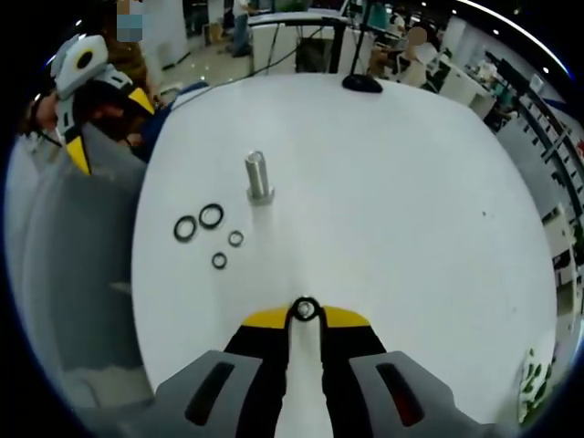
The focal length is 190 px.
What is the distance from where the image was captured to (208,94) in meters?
0.35

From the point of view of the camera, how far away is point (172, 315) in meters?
0.17

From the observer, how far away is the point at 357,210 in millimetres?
232

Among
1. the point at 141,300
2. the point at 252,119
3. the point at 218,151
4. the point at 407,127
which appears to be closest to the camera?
the point at 141,300

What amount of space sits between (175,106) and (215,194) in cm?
33.1

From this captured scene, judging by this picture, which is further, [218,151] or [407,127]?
[407,127]

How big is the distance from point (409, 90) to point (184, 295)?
0.74 meters

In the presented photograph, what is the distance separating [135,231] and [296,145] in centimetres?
27.1

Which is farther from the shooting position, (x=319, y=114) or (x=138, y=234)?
(x=319, y=114)

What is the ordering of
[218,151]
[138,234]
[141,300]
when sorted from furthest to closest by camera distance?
[218,151], [138,234], [141,300]

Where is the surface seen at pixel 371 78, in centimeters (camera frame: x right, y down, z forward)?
(18.8, -37.6, 37.1)

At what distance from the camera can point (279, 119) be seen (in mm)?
302

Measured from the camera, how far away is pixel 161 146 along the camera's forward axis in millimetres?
273

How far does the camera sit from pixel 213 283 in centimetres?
18.5

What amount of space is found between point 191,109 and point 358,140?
353 millimetres

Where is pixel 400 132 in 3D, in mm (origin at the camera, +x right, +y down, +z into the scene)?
(198, -178, 314)

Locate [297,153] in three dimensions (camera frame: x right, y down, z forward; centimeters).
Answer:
(-0.3, -10.0, 26.7)

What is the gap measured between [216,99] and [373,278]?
449 millimetres

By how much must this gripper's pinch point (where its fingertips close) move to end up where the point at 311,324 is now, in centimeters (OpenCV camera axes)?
(0.8, 3.9, 4.8)

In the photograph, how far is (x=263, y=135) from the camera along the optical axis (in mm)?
282

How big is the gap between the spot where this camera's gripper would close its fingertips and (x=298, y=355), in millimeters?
77

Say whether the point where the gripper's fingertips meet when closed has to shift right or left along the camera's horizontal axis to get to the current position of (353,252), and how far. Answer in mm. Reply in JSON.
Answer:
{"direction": "right", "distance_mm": 56}

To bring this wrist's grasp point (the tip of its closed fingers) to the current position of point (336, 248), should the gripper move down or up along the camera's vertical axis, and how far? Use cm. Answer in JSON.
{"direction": "up", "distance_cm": 3.4}

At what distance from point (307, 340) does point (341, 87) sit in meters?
0.51

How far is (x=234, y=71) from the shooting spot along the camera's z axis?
208.6 cm

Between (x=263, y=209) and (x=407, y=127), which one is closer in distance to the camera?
(x=263, y=209)

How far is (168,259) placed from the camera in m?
0.19
